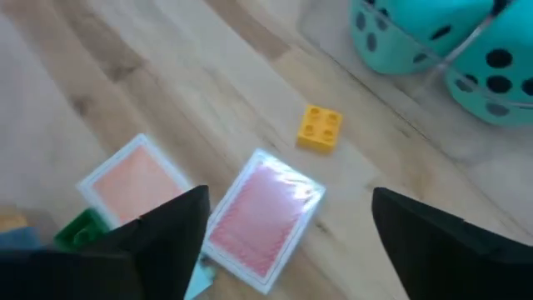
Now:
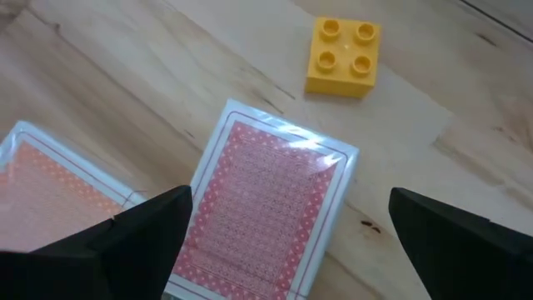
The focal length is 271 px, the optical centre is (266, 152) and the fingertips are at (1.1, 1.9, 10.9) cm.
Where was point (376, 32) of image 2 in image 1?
[338, 118]
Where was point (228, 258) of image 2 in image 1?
[242, 238]
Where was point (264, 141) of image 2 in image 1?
[272, 174]
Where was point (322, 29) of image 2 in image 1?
[309, 112]
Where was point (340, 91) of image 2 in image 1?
[315, 146]
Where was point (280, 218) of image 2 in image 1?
[275, 221]
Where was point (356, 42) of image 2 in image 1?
[326, 122]
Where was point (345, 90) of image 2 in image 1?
[317, 146]
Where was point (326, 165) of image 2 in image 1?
[306, 194]
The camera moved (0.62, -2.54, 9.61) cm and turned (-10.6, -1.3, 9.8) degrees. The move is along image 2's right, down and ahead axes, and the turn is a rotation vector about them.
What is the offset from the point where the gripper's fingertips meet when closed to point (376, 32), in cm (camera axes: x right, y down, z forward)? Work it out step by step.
Match in image 1: (338, 118)
Lens distortion: small
With the camera's turn undone = (338, 118) rotated by (10.6, 1.3, -9.8) degrees = (336, 52)
Disparity in x = 336 - 376 = -40 px
Pixels from centre = 336 - 266 = 70 px
Depth = (focal length × move right - pixels from centre × move ahead) / disparity = (271 × 0.62 - 70 × 9.61) / (-40) = (168.02 - 672.7) / (-40) = -504.68 / (-40) = 12.6 cm
Right of the camera = (x - centre x) × depth / focal length = (376 - 266) × 12.6 / 271 = 5.1 cm
Down from the camera = (y - centre y) × depth / focal length = (32 - 152) × 12.6 / 271 = -5.6 cm
From the fingertips = (right, down, depth) - fingertips = (5.1, -5.6, 12.6) - (1.1, 1.9, 10.9) = (4.0, -7.5, 1.7) cm
Would closing now pinch that exact spot? no
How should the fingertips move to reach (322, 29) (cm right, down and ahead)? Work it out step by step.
Match in image 1: (309, 112)
Lens distortion: small
With the camera's turn undone = (309, 112) rotated by (10.6, 1.3, -9.8) degrees = (305, 51)
Disparity in y = 51 - 29 = 22 px
Pixels from centre = 51 - 152 = -101 px
Depth = (focal length × move down - pixels from centre × move ahead) / disparity = (271 × (-2.54) - (-101) × 9.61) / 22 = (-688.34 - (-970.61)) / 22 = 282.27 / 22 = 12.8 cm
Right of the camera = (x - centre x) × depth / focal length = (322 - 266) × 12.8 / 271 = 2.6 cm
Down from the camera = (y - centre y) × depth / focal length = (29 - 152) × 12.8 / 271 = -5.8 cm
From the fingertips = (right, down, depth) - fingertips = (2.6, -5.8, 12.8) - (1.1, 1.9, 10.9) = (1.5, -7.7, 1.9) cm
Would closing now pinch that exact spot? no
